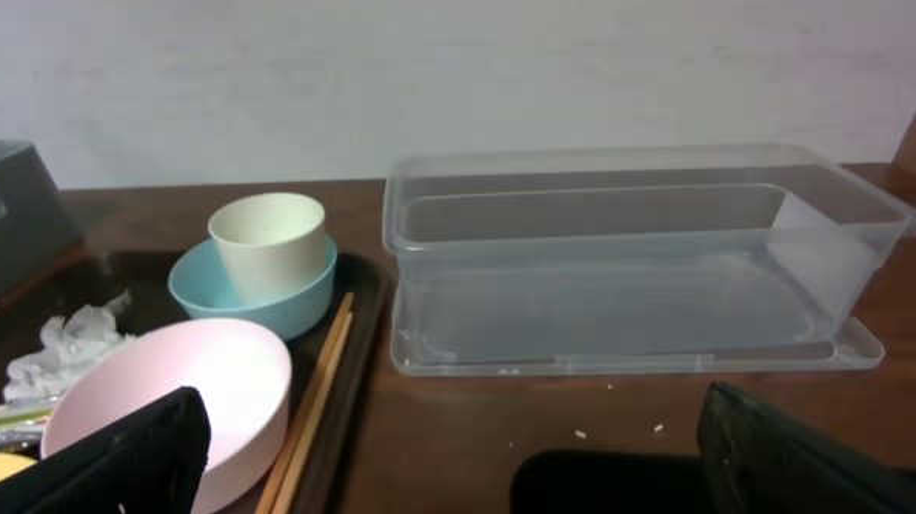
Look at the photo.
Which side of the photo is the light blue bowl near <199, 285> on, right or left? left
Would the centre of the photo get closer to the light blue bowl near <199, 285> if the light blue bowl near <199, 285> were nudged slightly leftward? no
